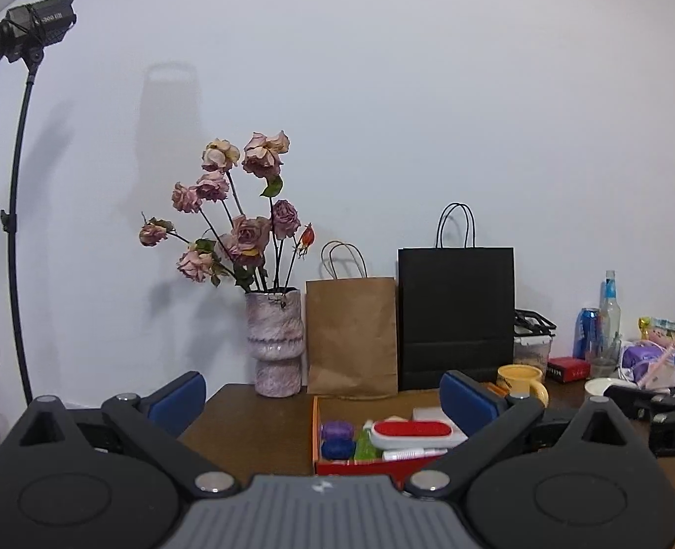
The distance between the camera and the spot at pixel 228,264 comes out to seventy-nine centimetres.
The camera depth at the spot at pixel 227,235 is eighty centimetres.
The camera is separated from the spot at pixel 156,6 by eighty-eight centimetres.
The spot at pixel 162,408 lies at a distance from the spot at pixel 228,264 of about seventy-two centimetres.
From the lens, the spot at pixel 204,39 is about eighty-seven centimetres away.
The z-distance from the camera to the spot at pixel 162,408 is ten centimetres.
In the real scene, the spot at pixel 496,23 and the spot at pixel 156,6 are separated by one hundred eight centimetres, point to point.
